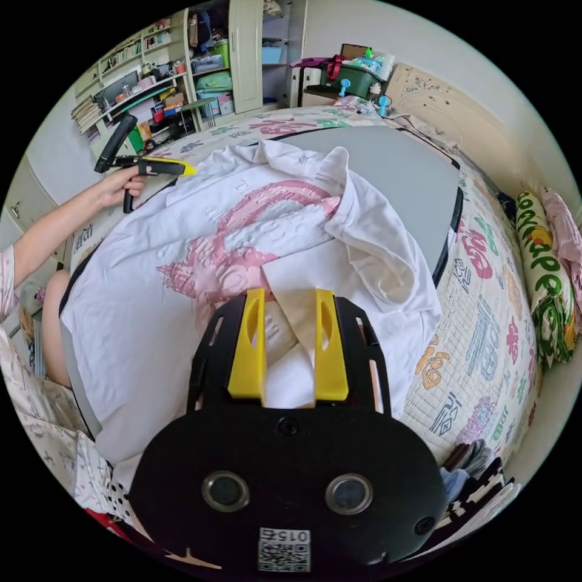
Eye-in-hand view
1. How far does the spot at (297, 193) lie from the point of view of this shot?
0.400 m.
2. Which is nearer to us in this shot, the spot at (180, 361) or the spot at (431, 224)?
The spot at (180, 361).
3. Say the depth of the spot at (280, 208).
0.381 m.
